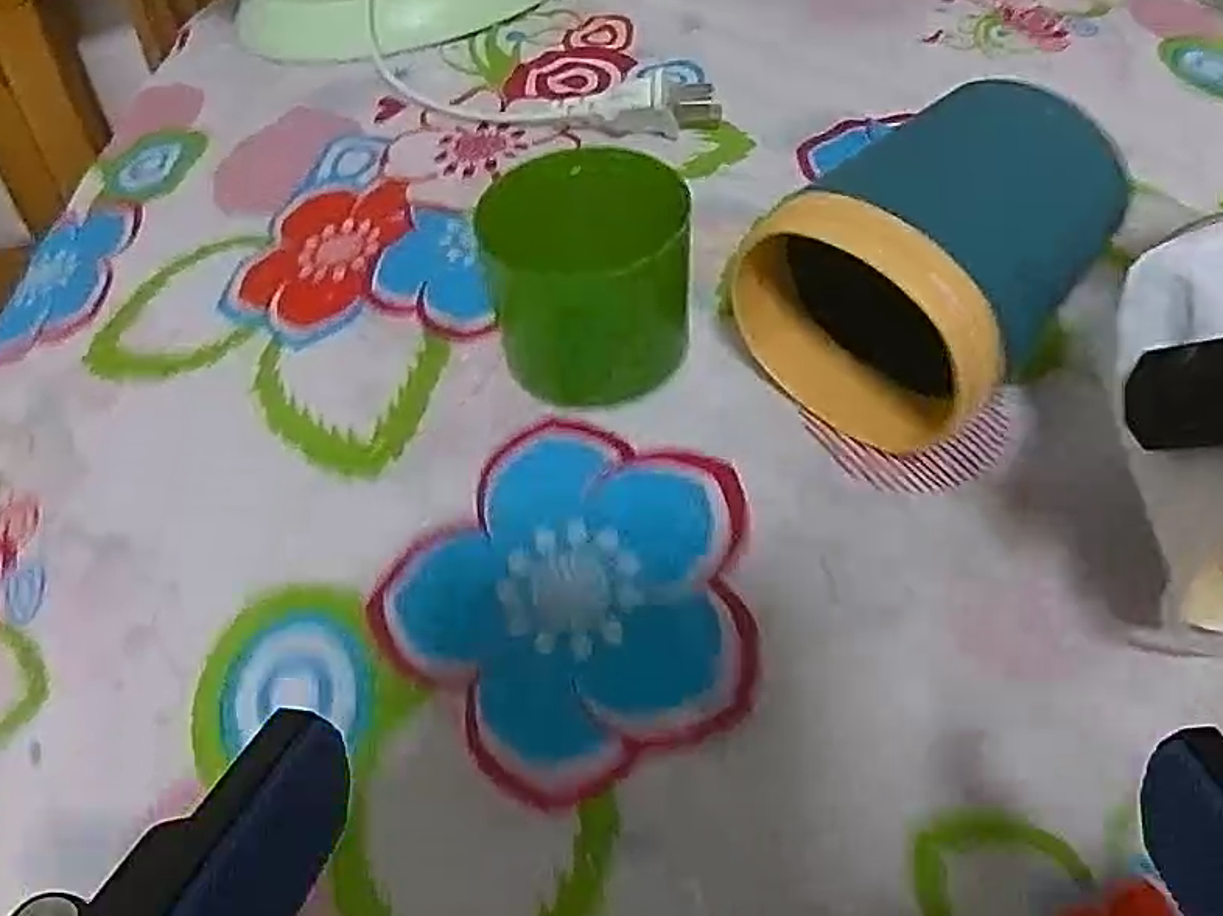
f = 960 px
Operator: Would you say the green plastic cup at pixel (587, 227) is wider than 2 centimeters? Yes or no?
Robot: Yes
